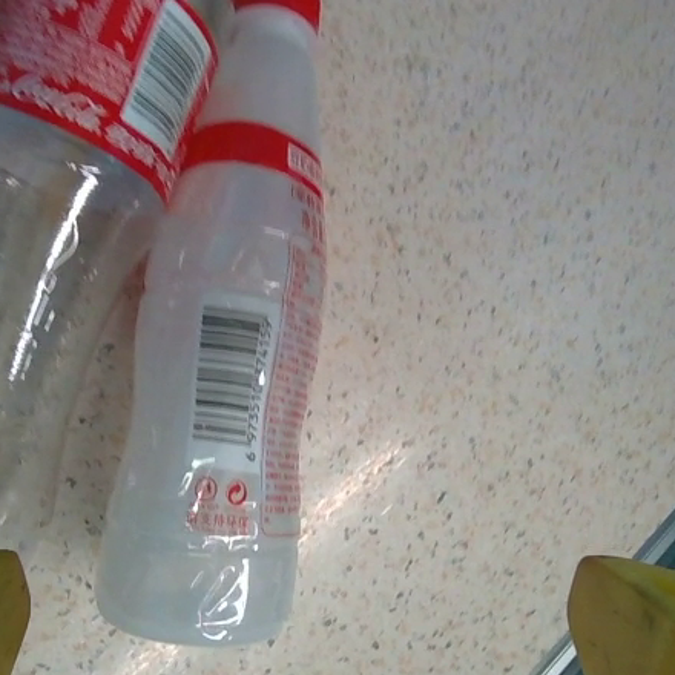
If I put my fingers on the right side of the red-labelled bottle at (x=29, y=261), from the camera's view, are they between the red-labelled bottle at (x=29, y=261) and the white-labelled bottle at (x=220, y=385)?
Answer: yes
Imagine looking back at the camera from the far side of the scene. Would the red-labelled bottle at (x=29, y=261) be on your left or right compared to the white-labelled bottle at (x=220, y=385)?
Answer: right
